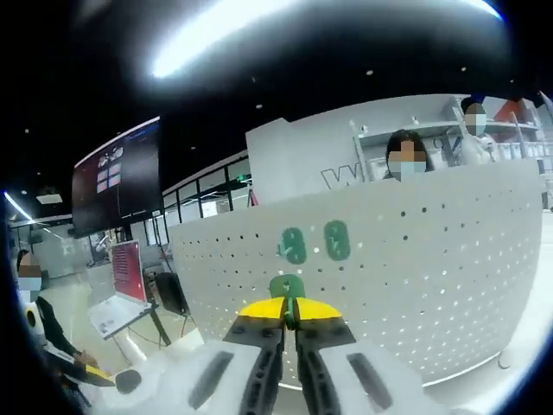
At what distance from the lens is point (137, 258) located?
1.583 feet

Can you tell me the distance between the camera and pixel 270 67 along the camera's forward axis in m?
1.66

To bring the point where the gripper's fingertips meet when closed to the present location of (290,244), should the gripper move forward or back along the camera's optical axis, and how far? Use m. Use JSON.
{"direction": "forward", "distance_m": 0.092}

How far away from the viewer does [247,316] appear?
0.253ft

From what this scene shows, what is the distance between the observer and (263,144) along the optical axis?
112.90 inches

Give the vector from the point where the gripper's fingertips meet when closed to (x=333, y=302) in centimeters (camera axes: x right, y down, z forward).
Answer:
(4.5, 5.6, 7.5)

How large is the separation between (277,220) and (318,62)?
2303mm

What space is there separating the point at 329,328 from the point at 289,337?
21.7 cm

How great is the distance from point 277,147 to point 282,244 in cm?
277.0

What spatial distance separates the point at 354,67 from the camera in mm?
1643

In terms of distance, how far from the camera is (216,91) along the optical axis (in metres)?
1.86

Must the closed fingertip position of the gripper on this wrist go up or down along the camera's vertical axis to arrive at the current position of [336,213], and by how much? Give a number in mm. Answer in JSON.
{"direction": "up", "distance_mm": 55}

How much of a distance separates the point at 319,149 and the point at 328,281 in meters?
2.74

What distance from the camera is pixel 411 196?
0.16 metres

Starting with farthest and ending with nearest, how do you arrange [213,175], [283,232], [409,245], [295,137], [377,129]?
[213,175]
[295,137]
[377,129]
[283,232]
[409,245]

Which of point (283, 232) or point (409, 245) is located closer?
point (409, 245)

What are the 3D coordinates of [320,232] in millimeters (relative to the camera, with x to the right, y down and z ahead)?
(38, 22, 203)

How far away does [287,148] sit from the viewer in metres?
2.75

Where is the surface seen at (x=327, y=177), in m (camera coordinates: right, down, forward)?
(0.598, -0.525, 2.682)

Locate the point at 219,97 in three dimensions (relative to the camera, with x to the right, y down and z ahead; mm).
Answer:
(-914, -1563, 2000)

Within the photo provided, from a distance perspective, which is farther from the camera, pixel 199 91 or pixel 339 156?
pixel 339 156

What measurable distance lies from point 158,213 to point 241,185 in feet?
11.82

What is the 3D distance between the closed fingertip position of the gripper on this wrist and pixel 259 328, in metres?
0.06

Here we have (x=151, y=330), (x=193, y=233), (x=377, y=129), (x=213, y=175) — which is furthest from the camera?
(x=213, y=175)

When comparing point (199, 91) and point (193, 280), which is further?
point (199, 91)

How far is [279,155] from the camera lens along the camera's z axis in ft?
9.09

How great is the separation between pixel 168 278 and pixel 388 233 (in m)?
2.59
